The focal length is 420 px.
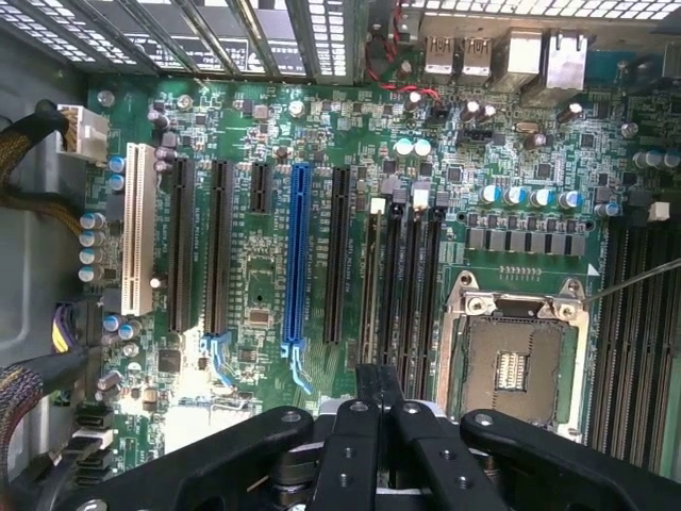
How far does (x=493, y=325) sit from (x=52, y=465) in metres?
0.250

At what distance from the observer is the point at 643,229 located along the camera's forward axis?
21.1 cm

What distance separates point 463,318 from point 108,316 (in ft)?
0.609

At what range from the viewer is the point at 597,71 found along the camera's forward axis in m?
0.207

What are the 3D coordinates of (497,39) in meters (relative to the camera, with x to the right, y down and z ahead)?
(0.073, -0.102, 0.192)

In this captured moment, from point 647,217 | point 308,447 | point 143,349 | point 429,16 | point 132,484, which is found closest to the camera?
point 132,484

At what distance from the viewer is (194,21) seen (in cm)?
16.3

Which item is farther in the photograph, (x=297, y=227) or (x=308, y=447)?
(x=297, y=227)

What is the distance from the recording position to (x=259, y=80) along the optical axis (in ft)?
0.704

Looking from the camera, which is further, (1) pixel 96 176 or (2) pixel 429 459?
(1) pixel 96 176

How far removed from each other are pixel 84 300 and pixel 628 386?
0.283 meters

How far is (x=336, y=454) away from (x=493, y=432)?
0.127 ft

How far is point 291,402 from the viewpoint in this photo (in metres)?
0.224

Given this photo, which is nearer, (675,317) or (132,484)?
(132,484)

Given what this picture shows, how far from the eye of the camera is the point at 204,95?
8.43 inches

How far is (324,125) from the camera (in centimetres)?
21.4

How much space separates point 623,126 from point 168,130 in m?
0.233

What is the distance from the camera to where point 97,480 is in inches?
8.67

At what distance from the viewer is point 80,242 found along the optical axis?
0.212 metres

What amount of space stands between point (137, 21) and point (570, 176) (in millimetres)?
211

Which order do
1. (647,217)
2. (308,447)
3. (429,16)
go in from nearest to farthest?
(308,447) → (429,16) → (647,217)

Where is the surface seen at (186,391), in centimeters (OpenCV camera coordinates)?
(-8.2, 7.0, 22.4)

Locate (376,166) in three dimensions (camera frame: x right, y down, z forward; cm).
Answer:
(1.9, -4.8, 21.5)
